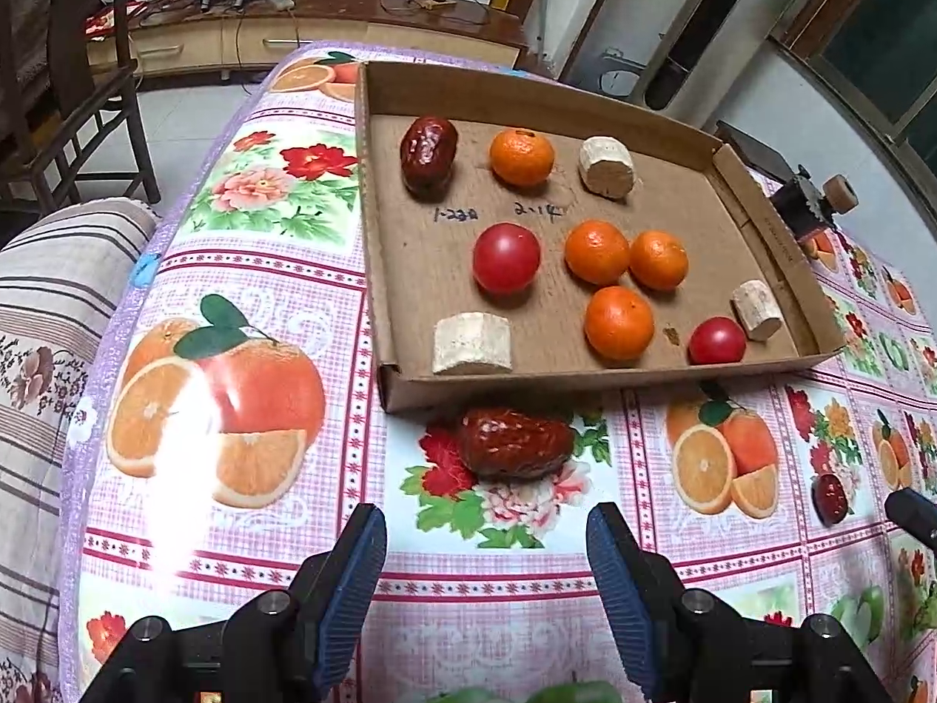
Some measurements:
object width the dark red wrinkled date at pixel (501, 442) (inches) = 1
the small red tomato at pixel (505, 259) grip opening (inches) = 1
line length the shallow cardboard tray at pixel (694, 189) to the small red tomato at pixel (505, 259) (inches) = 9
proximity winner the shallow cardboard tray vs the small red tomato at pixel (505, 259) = small red tomato
